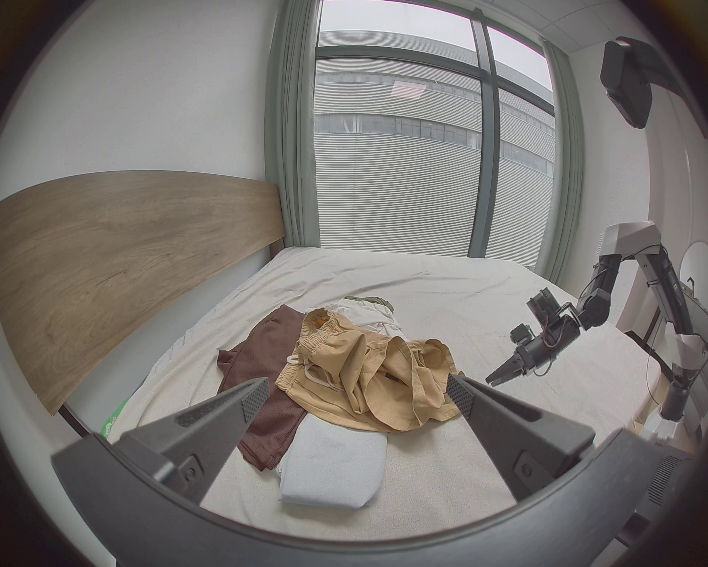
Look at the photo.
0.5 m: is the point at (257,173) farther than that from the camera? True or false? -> True.
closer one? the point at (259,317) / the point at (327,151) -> Of the point at (259,317) and the point at (327,151), the lower depth value goes to the point at (259,317).
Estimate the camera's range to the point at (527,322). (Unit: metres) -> The distance between the lens and the point at (527,322) is 0.565 m.
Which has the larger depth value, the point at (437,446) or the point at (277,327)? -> Between the point at (437,446) and the point at (277,327), the more distant from the lens is the point at (277,327).
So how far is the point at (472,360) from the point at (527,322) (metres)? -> Between the point at (472,360) and the point at (527,322), the distance is 0.377 m.
